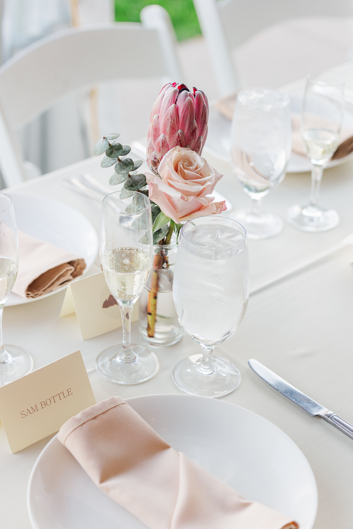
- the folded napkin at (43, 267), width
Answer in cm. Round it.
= 7
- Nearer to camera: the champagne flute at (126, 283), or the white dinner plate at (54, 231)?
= champagne flute
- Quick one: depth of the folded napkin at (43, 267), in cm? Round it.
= 88
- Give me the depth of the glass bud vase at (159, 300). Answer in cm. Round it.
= 82
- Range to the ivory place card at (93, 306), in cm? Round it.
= 84
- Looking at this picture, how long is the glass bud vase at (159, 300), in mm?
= 114
